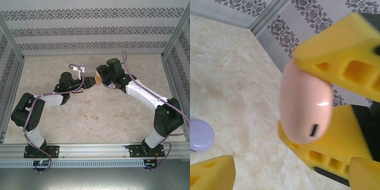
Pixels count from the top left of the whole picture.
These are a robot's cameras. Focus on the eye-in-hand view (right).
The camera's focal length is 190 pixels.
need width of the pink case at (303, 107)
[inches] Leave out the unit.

1.1

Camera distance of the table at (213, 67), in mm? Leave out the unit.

404

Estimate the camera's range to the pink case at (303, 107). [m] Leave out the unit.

0.084

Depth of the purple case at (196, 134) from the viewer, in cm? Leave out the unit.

25.9

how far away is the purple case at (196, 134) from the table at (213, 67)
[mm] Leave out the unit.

190

